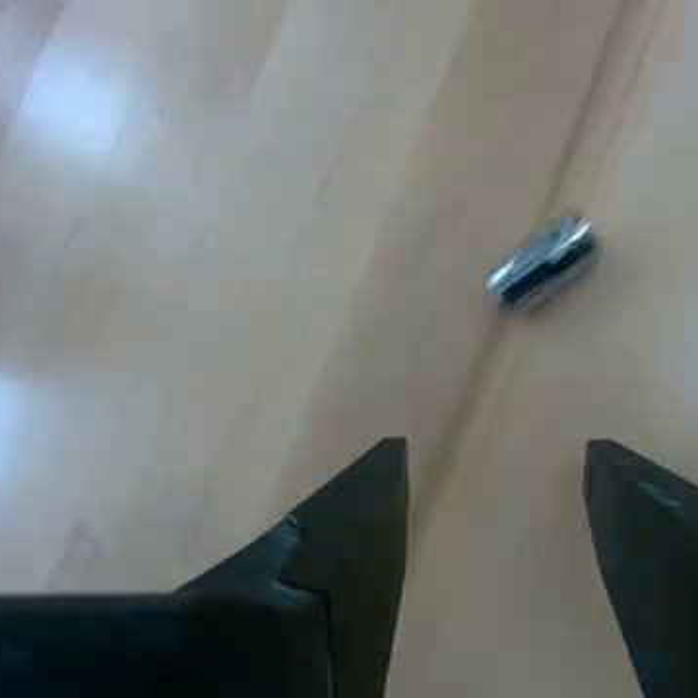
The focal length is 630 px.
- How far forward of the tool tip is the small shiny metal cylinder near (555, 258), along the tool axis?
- 2.5 centimetres
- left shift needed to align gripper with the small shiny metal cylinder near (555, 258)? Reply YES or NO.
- NO
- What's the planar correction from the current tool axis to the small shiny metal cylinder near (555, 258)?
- 1.2 centimetres right and 3.1 centimetres up
